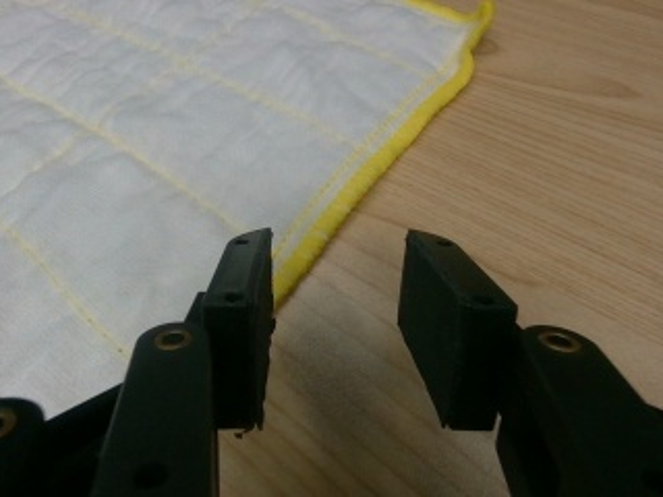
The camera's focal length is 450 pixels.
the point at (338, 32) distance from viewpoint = 0.184 m
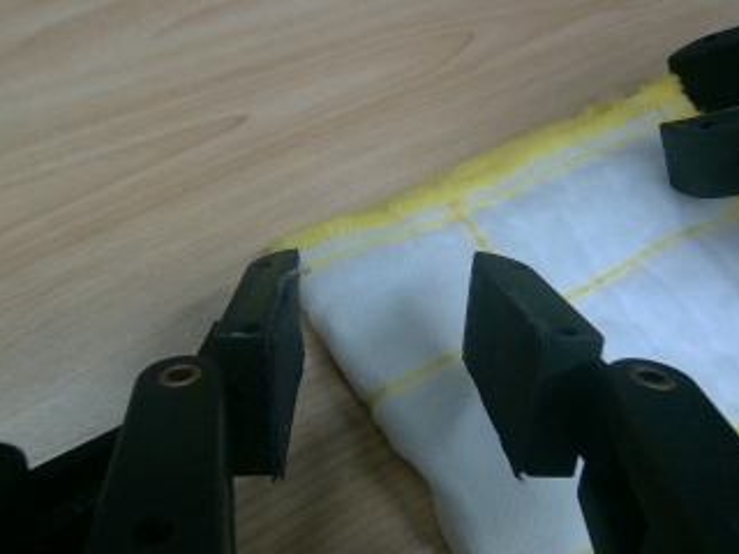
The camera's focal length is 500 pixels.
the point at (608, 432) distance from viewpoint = 0.067 m
